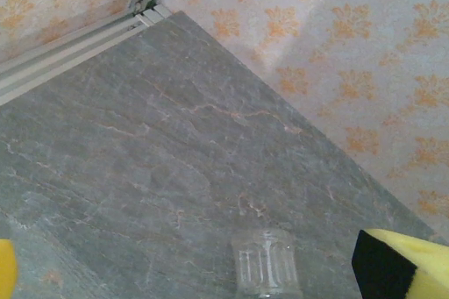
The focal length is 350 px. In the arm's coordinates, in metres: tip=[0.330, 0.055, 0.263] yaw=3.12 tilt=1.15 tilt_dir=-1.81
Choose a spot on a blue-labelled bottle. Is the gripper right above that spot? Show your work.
Blue-labelled bottle: at (267, 295)
Where the gripper would land: below the image
Error right in the image ≈ 0.176 m
Error up in the image ≈ 0.035 m
Image right, in the arm's axes = (cos(yaw), sin(yaw)) = (cos(3.12), sin(3.12)) = (-1.000, 0.022)
Image up, in the arm's axes = (-sin(yaw), cos(yaw)) = (-0.022, -1.000)
Move = error right × image right + error up × image up = 0.176 × (-1.000, 0.022) + 0.035 × (-0.022, -1.000) = (-0.177, -0.031) m
Goal = tip + move = (0.330, 0.055) + (-0.177, -0.031) = (0.153, 0.024) m
Length of the move = √((-0.177)² + (-0.031)²) = 0.180 m
Lined up (within 0.02 m)? 0.180 ≥ 0.02, so no
